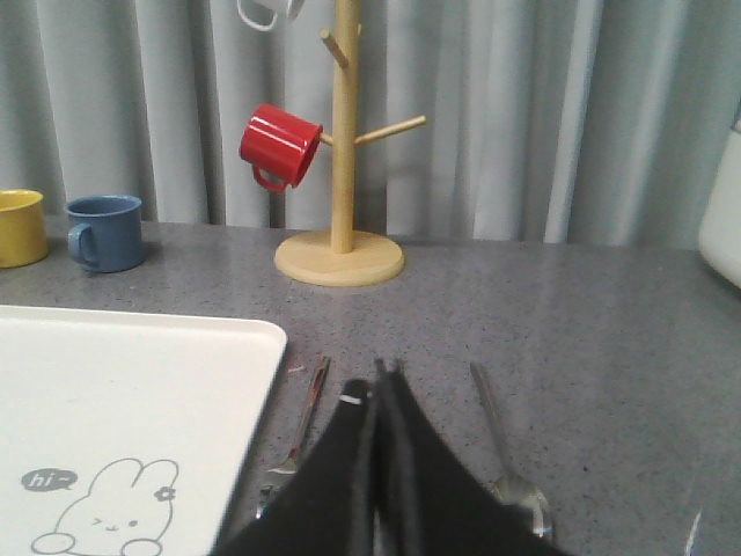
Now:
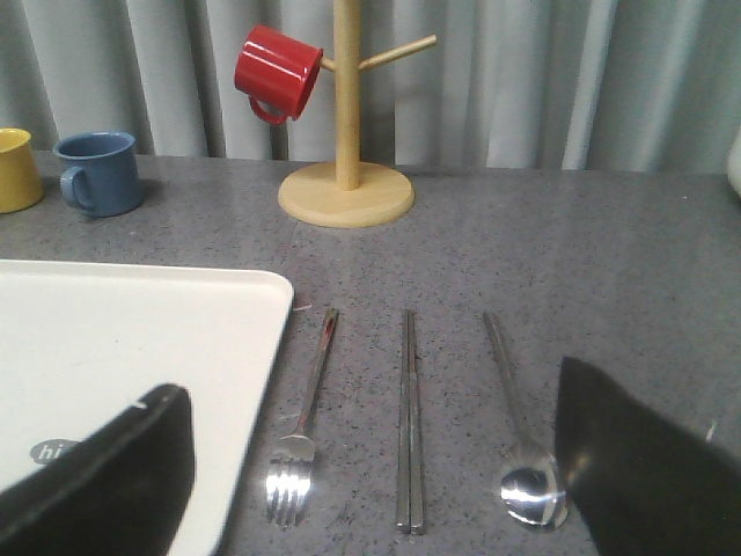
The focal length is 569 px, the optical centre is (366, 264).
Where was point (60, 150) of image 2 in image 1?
[70, 208]
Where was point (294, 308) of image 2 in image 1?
[287, 355]
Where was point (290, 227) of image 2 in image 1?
[284, 285]
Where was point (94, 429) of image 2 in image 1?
[84, 460]
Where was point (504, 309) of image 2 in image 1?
[490, 361]
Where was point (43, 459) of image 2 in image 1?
[33, 486]
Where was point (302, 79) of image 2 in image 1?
[302, 151]
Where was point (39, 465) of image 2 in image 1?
[29, 491]
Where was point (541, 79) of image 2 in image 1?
[522, 159]
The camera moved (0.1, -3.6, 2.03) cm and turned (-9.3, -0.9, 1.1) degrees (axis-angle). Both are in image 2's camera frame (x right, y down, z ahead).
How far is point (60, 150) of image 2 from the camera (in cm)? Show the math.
In image 1: (70, 208)
Lens distortion: small
Corrected for the turn = (70, 208) rotated by (9.3, 0.9, -1.1) degrees = (71, 119)
Parallax in y = 119 − 150 = -31 px
Pixels from centre = 119 − 264 = -145 px
Depth = (focal length × move down − pixels from centre × move ahead) ÷ parallax = (569 × (-3.6) − (-145) × 2.03) ÷ (-31) = (-2048.4 − (-294.35)) ÷ (-31) = -1754.05 ÷ (-31) = 56.6 cm
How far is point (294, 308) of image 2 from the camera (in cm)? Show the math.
In image 1: (287, 355)
Lens distortion: small
Corrected for the turn = (287, 355) rotated by (9.3, 0.9, -1.1) degrees = (298, 263)
Parallax in y = 263 − 308 = -45 px
Pixels from centre = 263 − 264 = -1 px
Depth = (focal length × move down − pixels from centre × move ahead) ÷ parallax = (569 × (-3.6) − (-1) × 2.03) ÷ (-45) = (-2048.4 − (-2.03)) ÷ (-45) = -2046.37 ÷ (-45) = 45.5 cm
